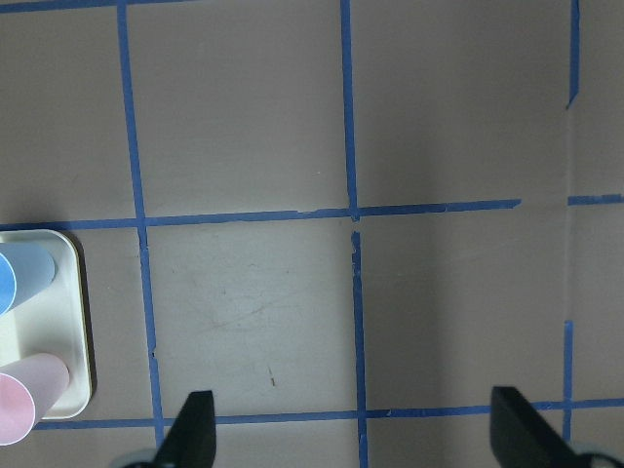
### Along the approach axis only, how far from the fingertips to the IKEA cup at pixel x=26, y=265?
about 29.5 centimeters

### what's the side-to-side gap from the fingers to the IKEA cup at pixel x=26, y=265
left: 30.6 centimeters

